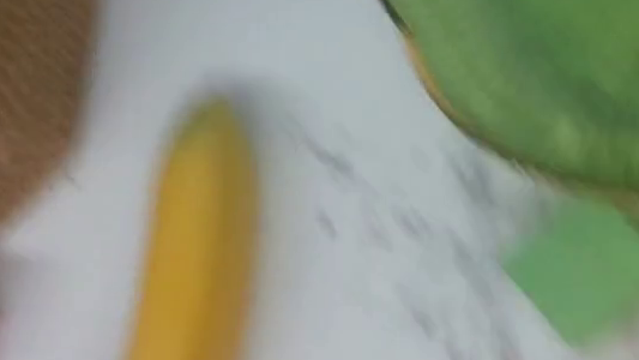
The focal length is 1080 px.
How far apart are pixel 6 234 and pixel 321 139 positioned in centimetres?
13.2

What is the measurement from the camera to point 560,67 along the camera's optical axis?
1.130ft

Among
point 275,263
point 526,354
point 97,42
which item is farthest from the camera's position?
point 97,42

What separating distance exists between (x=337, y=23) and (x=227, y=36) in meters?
0.043

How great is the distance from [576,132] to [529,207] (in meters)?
0.032

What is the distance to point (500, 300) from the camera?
34.3 centimetres

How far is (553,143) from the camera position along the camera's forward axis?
320mm

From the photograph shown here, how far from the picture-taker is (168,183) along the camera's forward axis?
358 mm

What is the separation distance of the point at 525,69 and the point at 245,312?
0.120 m

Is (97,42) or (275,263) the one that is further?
(97,42)

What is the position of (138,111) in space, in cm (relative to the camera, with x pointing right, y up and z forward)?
(-6.8, 2.6, 40.8)

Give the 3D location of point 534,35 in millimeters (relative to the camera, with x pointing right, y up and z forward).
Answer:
(68, 45, 351)

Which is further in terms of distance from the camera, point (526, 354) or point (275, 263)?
point (275, 263)

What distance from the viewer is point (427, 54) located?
1.095 feet

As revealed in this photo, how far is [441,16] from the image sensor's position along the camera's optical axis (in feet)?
1.136

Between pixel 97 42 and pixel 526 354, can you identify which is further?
pixel 97 42

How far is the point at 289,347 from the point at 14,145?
4.74 inches

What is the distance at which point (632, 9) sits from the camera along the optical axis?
1.142ft

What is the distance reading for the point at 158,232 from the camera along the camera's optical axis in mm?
354

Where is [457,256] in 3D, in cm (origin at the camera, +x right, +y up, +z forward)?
(4.4, -2.5, 35.1)

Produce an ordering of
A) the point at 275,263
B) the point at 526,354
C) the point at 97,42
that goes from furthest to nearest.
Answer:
the point at 97,42
the point at 275,263
the point at 526,354

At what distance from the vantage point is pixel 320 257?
1.206 ft

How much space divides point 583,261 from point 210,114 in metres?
0.136
